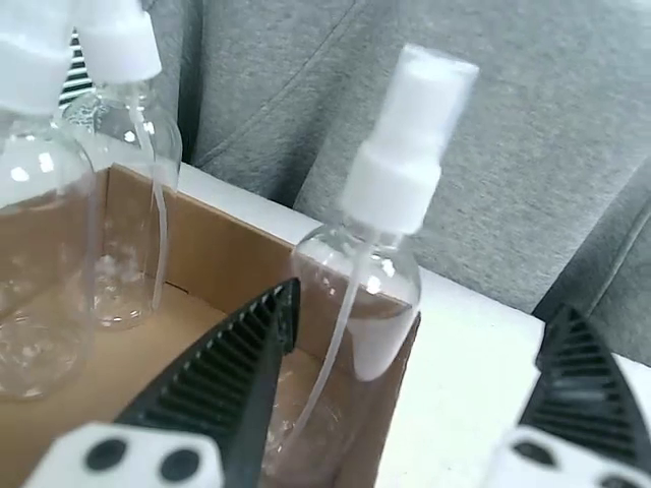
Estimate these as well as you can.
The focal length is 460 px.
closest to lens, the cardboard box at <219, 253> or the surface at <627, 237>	cardboard box at <219, 253>
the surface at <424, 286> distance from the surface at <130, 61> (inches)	8.7
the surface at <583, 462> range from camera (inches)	2.8
